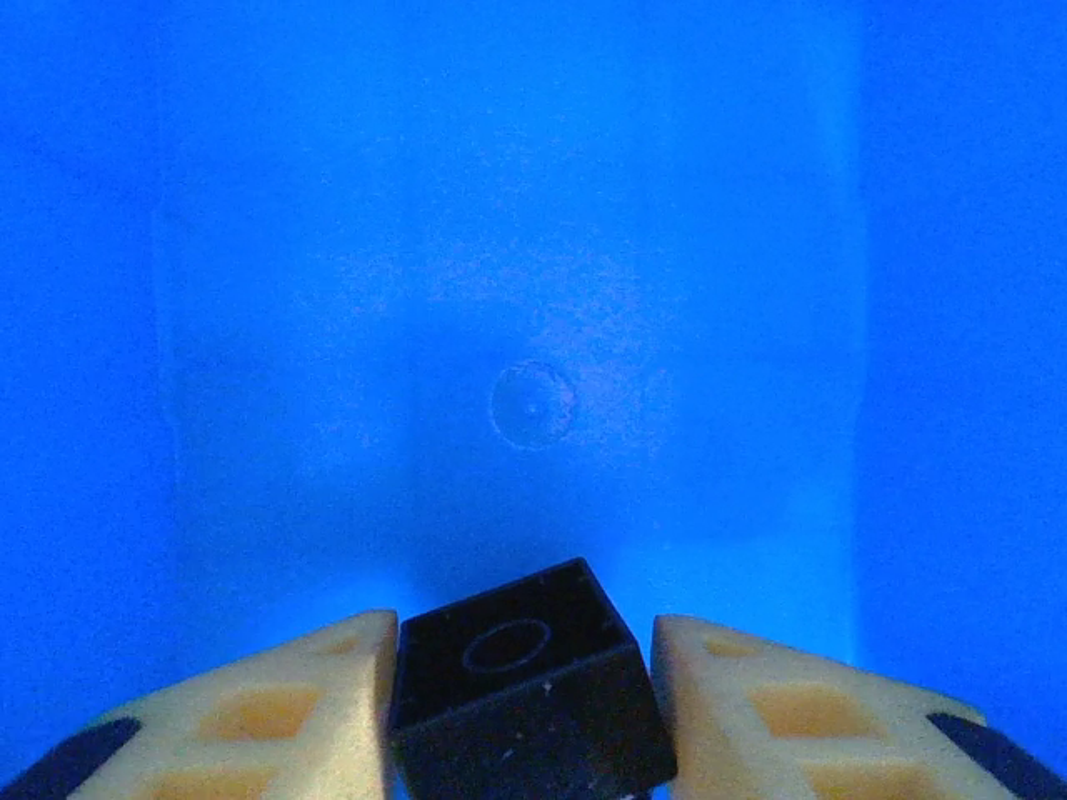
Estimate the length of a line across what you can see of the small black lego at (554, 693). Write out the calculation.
True span: about 2.9 cm
Endpoints: (394, 747), (644, 664)
Span in pixels = sqrt((644 - 394)^2 + (747 - 664)^2) = 263 px
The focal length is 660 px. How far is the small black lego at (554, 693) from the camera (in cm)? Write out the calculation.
Depth = focal length * true span / span in pixels = 660 * 2.9 / 263 = 7.3 cm
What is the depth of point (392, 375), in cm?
11.5
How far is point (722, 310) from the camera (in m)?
0.12
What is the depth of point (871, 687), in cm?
6.7
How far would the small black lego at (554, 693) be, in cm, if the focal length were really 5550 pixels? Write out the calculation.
Depth = focal length * true span / span in pixels = 5550 * 2.9 / 263 = 61.2 cm
